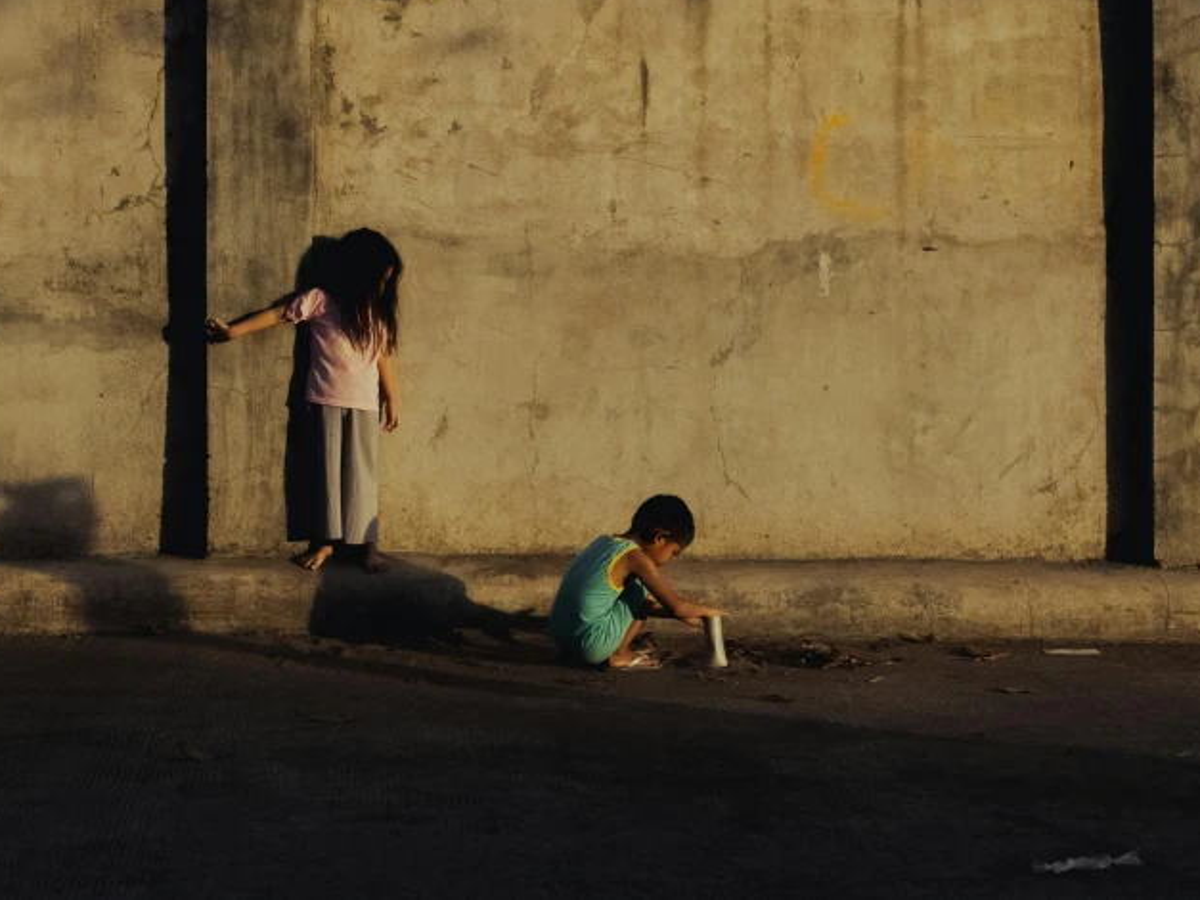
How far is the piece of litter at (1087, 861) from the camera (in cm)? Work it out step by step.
Endpoints: (1032, 868), (1141, 858)
Real span ≈ 25.4 cm
Span in the image = √((1141 − 1032)² + (868 − 858)²) = 109 px
Focal length ≈ 2000 px
Distance = focal length × real span / span in the image = 2000 × 25.4 / 109 = 466.1 cm
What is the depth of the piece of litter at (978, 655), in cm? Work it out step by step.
Endpoints: (955, 649), (1006, 657)
Real span ≈ 19.9 cm
Span in the image = √((1006 − 955)² + (657 − 649)²) = 52 px
Distance = focal length × real span / span in the image = 2000 × 19.9 / 52 = 765.4 cm
